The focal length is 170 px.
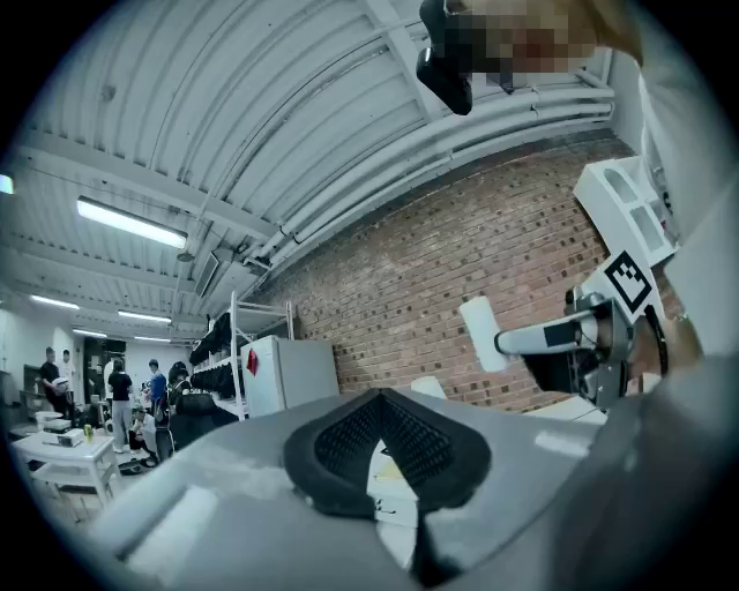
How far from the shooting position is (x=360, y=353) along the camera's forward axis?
1327 millimetres

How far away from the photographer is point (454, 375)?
3.180ft

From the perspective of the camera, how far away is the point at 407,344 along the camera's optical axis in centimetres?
115.9

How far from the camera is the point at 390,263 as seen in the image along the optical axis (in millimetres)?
1336

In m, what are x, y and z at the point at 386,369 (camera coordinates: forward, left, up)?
(1.198, -0.094, -0.517)

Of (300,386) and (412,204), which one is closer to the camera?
(300,386)

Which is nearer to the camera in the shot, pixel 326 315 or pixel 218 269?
pixel 326 315

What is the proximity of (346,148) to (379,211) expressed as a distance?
649mm

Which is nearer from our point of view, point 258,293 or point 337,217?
point 337,217

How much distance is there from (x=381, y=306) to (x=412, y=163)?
115.7 centimetres

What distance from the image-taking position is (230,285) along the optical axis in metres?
2.21

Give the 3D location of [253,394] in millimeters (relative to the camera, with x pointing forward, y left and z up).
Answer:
(998, 845, -679)

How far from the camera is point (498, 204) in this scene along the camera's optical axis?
0.99 m

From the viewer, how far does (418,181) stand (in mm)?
1321

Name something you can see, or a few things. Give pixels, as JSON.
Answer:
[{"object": "cylinder", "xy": [479, 333]}]

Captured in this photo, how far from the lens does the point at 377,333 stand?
1288mm

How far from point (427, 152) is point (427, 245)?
751 millimetres

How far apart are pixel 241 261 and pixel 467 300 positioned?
243.0cm
